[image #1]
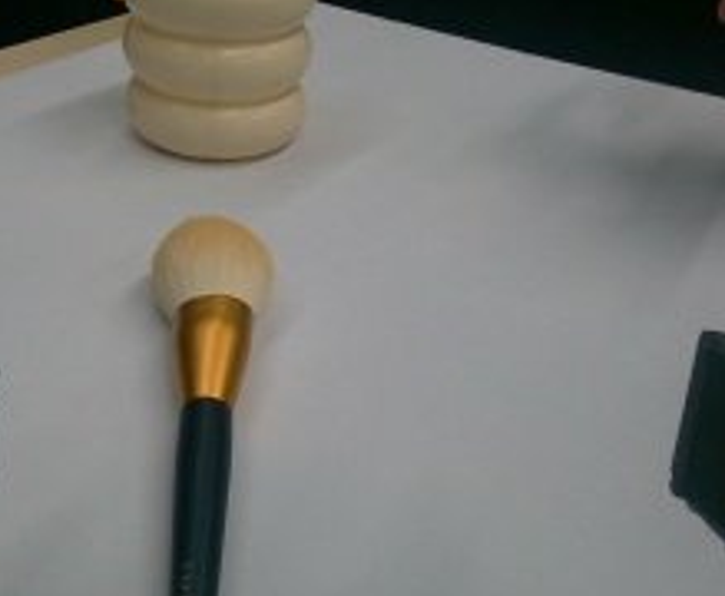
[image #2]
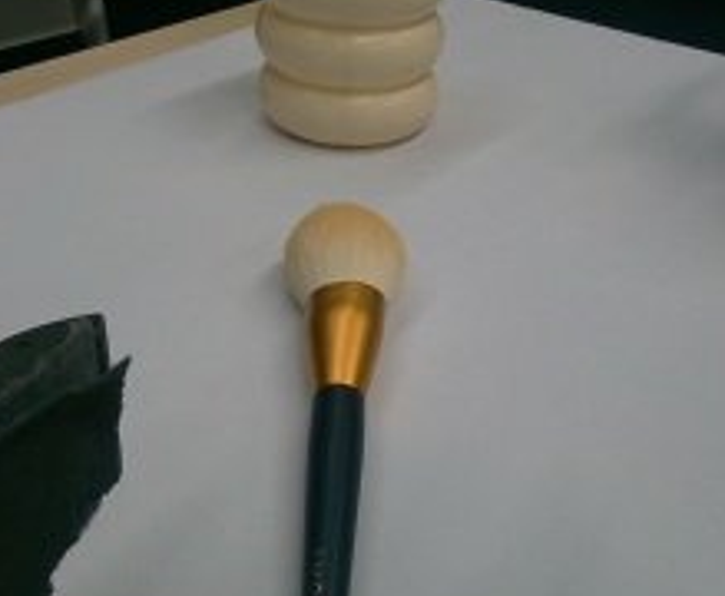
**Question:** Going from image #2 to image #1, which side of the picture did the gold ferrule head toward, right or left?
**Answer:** left

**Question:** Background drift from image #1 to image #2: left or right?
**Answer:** right

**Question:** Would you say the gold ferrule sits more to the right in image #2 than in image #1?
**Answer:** yes

